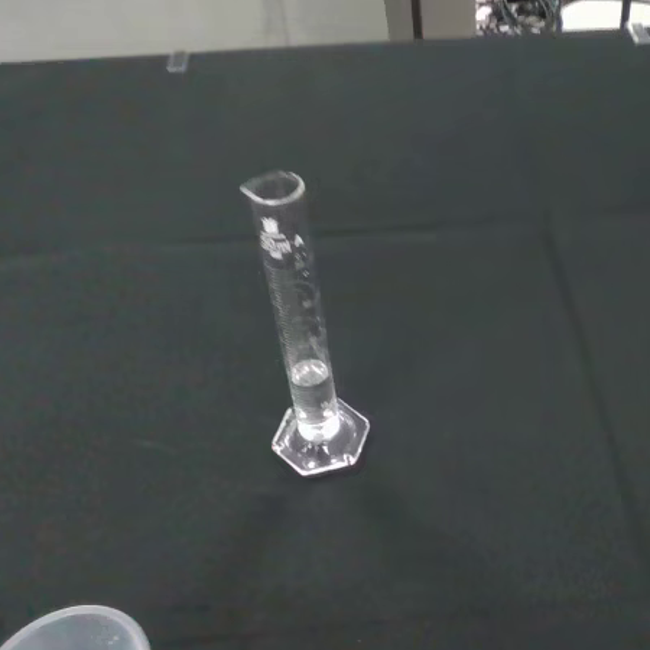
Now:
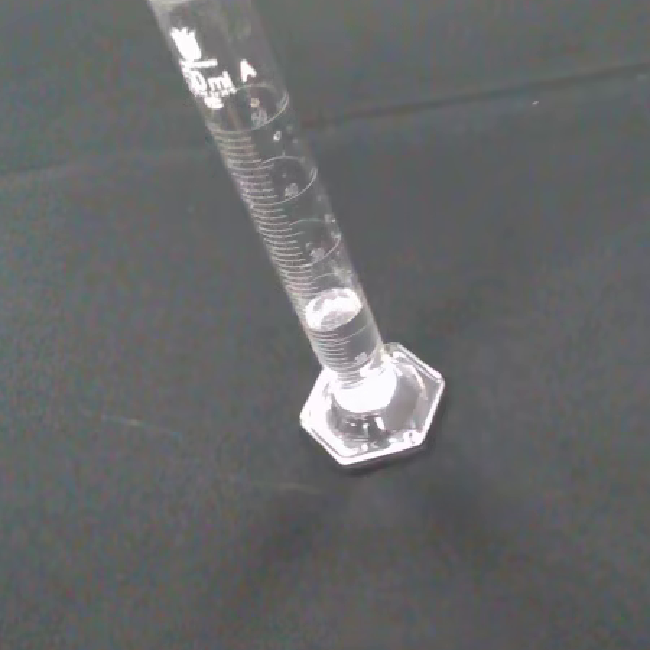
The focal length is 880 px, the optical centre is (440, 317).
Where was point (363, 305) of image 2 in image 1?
[329, 372]
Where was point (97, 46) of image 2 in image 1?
[86, 148]
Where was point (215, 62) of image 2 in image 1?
[284, 236]
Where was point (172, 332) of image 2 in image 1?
[171, 380]
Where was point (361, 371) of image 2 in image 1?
[323, 413]
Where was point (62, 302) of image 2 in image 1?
[81, 352]
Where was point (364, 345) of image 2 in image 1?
[326, 397]
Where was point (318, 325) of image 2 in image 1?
[300, 382]
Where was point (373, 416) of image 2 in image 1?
[322, 445]
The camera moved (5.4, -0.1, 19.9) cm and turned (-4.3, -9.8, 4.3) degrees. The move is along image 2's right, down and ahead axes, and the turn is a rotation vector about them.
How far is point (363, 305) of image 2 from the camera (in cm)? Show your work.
Match in image 1: (329, 372)
Lens distortion: small
Corrected for the turn = (329, 372) rotated by (4.3, 9.8, -4.3) degrees = (482, 308)
Disparity in x = 482 − 363 = 119 px
Pixels from centre = 482 − 440 = 42 px
Depth = (focal length × move right − pixels from centre × move ahead) ÷ disparity = (880 × 5.4 − 42 × 19.9) ÷ 119 = (4752 − 835.8) ÷ 119 = 3916.2 ÷ 119 = 32.9 cm
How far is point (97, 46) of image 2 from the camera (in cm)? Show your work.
Match in image 1: (86, 148)
Lens distortion: small
Corrected for the turn = (86, 148) rotated by (4.3, 9.8, -4.3) degrees = (234, 110)
Disparity in x = 234 − 97 = 137 px
Pixels from centre = 234 − 440 = -206 px
Depth = (focal length × move right − pixels from centre × move ahead) ÷ disparity = (880 × 5.4 − (-206) × 19.9) ÷ 137 = (4752 − (-4099.4)) ÷ 137 = 8851.4 ÷ 137 = 64.6 cm
